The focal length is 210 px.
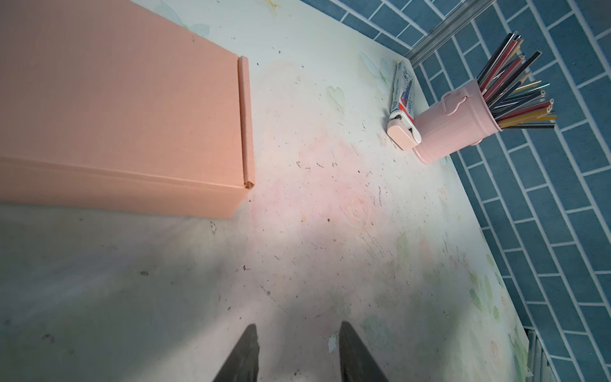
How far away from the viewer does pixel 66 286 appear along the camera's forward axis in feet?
0.356

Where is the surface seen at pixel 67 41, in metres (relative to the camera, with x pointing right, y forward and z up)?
(-0.109, 0.102, 0.075)

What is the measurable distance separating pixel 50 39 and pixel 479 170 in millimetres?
754

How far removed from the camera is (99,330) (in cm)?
11.1

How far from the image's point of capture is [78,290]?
4.34 inches

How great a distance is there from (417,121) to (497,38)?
32.8 cm

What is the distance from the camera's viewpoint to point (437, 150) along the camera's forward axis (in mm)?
399

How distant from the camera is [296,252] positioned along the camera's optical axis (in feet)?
0.635

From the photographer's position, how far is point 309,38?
0.310 meters

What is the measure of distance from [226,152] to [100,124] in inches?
2.30

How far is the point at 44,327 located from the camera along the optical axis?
100 mm

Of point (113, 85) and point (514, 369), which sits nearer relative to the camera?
point (113, 85)

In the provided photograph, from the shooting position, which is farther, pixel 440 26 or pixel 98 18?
pixel 440 26

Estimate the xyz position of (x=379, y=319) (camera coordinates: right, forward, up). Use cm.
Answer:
(8.8, 23.1, -11.1)

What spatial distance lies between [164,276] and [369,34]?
598 millimetres

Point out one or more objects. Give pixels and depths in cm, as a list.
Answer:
- folded tan box (115,115): 10.5 cm

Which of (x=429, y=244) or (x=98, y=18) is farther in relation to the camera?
(x=429, y=244)

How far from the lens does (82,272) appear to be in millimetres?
113
